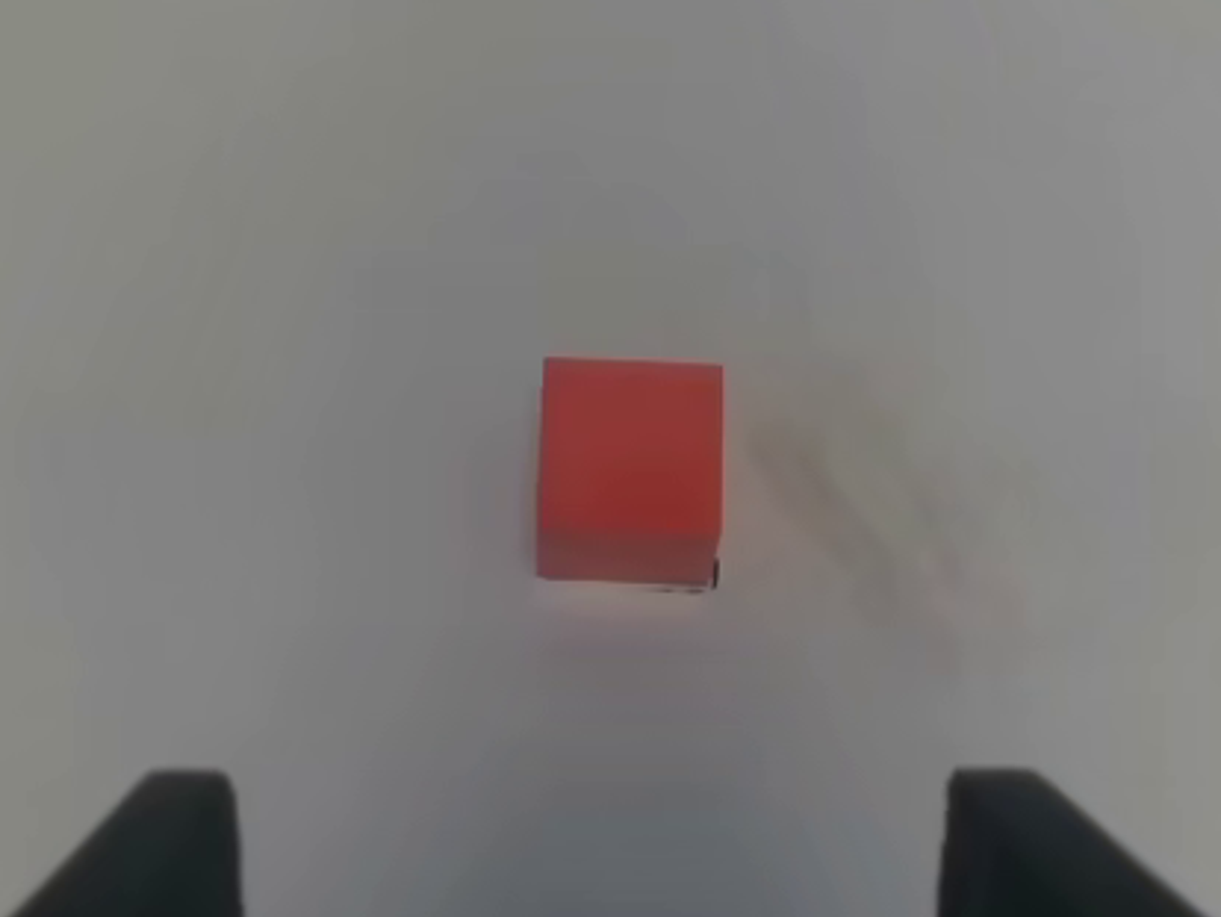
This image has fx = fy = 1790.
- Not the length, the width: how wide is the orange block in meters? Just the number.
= 0.038
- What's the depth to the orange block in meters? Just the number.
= 0.383
